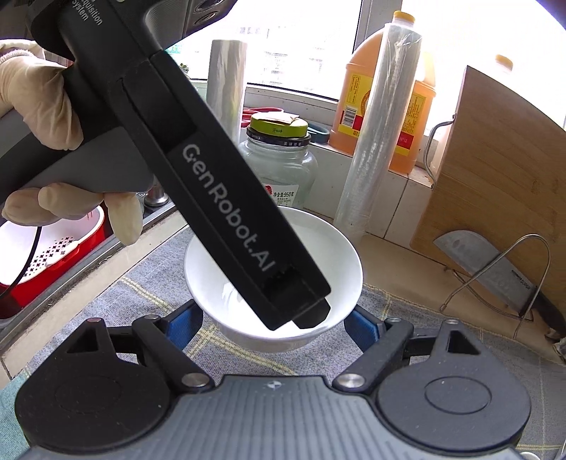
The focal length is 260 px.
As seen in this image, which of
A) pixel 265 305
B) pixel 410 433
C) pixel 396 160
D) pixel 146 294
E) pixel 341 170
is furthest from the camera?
pixel 341 170

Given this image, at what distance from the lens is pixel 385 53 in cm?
21.9

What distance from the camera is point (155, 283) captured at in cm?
23.5

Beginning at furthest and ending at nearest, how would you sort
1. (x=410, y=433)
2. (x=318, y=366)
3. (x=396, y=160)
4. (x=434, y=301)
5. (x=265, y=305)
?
(x=396, y=160)
(x=434, y=301)
(x=318, y=366)
(x=265, y=305)
(x=410, y=433)

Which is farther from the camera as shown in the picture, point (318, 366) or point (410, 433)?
point (318, 366)

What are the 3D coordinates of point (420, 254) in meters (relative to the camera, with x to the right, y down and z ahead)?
(0.224, 0.018, 0.358)

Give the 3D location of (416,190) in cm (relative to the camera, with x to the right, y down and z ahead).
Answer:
(20.9, -7.7, 34.0)

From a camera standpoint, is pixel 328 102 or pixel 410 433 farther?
pixel 328 102

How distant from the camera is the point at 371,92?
0.847ft

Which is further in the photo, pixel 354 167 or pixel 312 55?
pixel 312 55

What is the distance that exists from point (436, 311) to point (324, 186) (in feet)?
0.81

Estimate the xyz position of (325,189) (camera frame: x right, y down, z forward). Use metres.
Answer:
(0.080, -0.084, 0.404)

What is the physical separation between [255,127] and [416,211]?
261mm

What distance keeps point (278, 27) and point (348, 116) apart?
0.982ft

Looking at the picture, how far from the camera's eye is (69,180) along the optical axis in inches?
3.50

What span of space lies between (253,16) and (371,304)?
609 mm

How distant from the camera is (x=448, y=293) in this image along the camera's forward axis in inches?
11.57

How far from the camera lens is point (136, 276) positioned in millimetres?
237

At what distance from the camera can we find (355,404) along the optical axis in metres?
0.05

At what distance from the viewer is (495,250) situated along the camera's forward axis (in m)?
0.24

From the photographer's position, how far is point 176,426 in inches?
1.49

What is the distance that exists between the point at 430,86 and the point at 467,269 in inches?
9.87

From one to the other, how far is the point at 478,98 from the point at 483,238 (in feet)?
0.57
